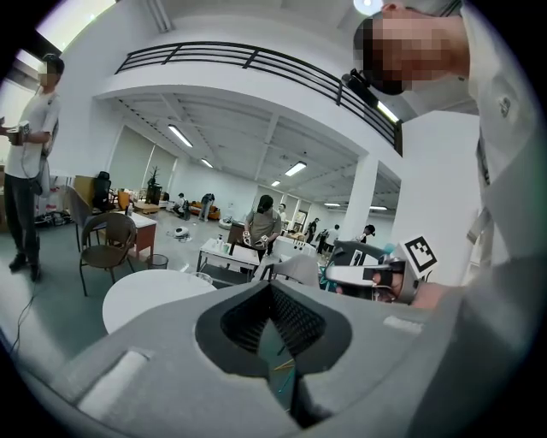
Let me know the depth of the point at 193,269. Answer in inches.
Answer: 80.0in
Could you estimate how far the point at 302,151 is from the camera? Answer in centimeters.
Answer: 276.9cm
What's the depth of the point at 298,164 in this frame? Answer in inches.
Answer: 108.1in
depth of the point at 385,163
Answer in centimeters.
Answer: 162.3cm
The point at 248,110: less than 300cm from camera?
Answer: yep
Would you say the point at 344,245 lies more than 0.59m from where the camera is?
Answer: yep
